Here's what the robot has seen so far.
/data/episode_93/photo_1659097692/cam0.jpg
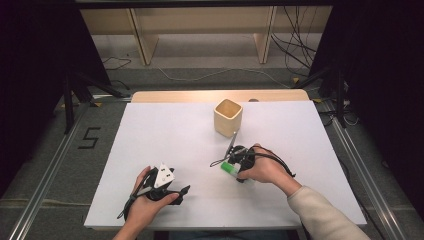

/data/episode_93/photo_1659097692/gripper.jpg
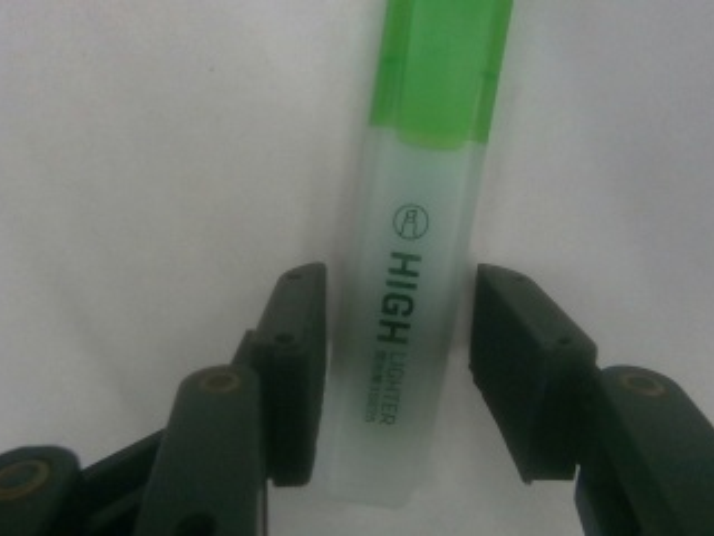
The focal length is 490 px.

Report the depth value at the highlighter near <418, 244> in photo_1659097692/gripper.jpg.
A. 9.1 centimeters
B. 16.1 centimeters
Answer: A. 9.1 centimeters
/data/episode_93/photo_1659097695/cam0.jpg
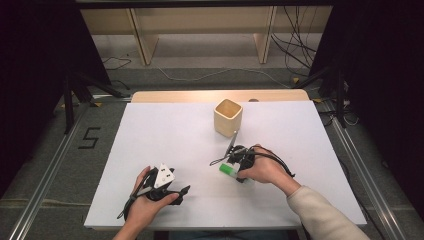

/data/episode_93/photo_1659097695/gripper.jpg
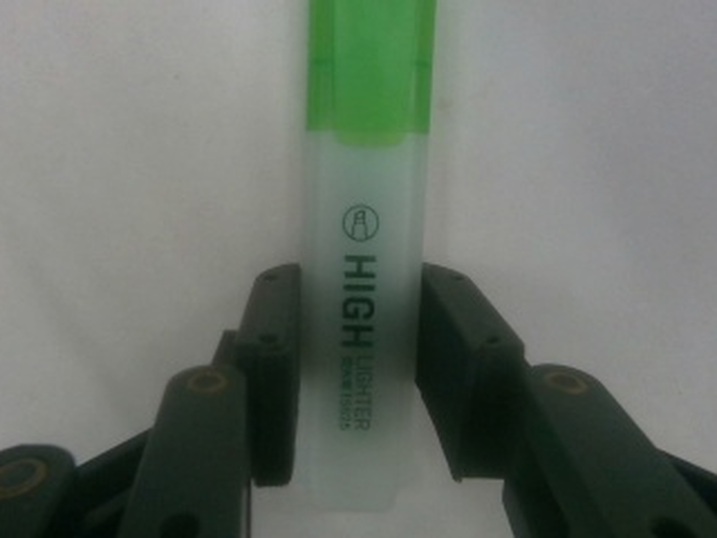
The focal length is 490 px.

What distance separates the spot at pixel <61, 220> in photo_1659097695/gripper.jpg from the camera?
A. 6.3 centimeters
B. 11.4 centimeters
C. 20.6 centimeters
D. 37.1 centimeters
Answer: B. 11.4 centimeters
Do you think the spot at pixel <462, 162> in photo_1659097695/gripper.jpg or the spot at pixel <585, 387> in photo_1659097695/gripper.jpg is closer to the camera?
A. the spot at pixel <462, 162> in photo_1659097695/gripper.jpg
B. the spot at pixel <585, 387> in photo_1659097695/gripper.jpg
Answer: B. the spot at pixel <585, 387> in photo_1659097695/gripper.jpg
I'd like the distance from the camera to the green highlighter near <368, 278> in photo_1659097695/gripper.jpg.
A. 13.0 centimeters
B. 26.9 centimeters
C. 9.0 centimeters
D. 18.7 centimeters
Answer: C. 9.0 centimeters
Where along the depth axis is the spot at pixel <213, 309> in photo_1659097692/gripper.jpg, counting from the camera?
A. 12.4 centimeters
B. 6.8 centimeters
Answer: A. 12.4 centimeters
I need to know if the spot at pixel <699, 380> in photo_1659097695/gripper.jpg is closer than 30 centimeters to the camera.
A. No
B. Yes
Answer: B. Yes
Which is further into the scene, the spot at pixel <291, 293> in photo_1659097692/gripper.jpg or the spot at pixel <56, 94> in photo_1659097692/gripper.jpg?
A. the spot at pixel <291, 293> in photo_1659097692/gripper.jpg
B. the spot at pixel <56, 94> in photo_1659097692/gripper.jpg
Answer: B. the spot at pixel <56, 94> in photo_1659097692/gripper.jpg
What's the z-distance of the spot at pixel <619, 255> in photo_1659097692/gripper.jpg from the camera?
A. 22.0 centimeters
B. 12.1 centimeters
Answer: B. 12.1 centimeters
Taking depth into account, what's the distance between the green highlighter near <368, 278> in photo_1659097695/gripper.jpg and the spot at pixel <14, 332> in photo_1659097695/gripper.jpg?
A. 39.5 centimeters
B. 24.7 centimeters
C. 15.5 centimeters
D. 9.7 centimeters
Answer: D. 9.7 centimeters
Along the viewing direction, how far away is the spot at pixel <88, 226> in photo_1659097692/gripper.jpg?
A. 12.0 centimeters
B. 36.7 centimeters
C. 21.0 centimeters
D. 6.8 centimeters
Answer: A. 12.0 centimeters
